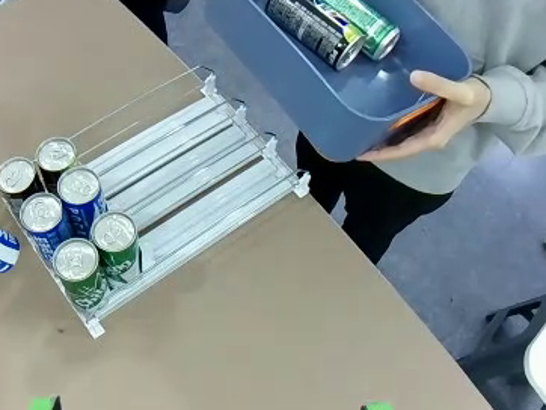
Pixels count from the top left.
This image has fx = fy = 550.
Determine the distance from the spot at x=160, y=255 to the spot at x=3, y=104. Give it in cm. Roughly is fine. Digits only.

38

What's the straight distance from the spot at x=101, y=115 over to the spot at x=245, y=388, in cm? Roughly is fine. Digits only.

47

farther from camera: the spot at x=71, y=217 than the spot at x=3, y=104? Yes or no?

No

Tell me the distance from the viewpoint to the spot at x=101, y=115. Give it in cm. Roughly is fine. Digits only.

83

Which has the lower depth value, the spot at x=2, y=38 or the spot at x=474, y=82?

spot at x=474, y=82

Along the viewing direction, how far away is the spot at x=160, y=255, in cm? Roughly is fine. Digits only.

73

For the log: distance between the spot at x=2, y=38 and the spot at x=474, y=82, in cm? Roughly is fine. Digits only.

79

